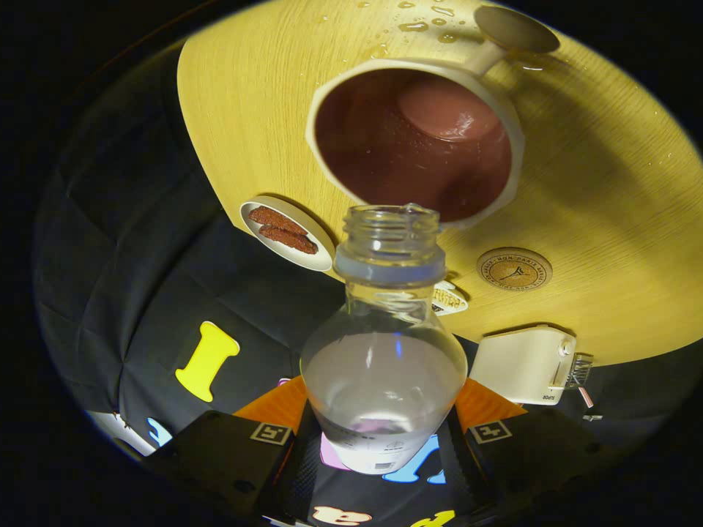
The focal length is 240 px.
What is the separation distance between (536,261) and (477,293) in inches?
5.27

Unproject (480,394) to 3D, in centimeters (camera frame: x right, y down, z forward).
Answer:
(6.1, 7.5, 8.9)

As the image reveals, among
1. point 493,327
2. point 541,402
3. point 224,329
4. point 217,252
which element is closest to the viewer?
point 541,402

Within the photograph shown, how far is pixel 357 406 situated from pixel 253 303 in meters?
0.66

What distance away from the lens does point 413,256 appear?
0.07 metres

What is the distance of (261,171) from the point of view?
30.5 centimetres

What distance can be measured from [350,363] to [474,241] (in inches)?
8.45

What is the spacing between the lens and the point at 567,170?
10.7cm

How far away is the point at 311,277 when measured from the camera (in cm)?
69.0

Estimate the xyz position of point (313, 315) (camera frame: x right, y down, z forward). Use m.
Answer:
(-0.106, 0.164, 0.642)

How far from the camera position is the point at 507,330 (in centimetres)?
38.3

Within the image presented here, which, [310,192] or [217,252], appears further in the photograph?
[217,252]

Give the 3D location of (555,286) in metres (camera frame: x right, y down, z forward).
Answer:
(0.254, 0.031, 0.220)

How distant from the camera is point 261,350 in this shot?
1.980 ft

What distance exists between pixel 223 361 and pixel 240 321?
0.16m

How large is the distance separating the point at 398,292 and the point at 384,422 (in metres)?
0.06

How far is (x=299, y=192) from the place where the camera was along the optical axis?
1.046 ft

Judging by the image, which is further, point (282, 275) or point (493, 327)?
point (282, 275)

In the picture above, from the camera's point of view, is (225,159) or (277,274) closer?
(225,159)

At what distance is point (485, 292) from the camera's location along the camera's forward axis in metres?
0.31

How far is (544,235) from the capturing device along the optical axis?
0.17 metres

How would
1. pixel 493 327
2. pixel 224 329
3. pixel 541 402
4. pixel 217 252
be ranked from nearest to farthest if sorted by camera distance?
pixel 541 402 → pixel 493 327 → pixel 224 329 → pixel 217 252

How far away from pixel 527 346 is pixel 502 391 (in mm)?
100
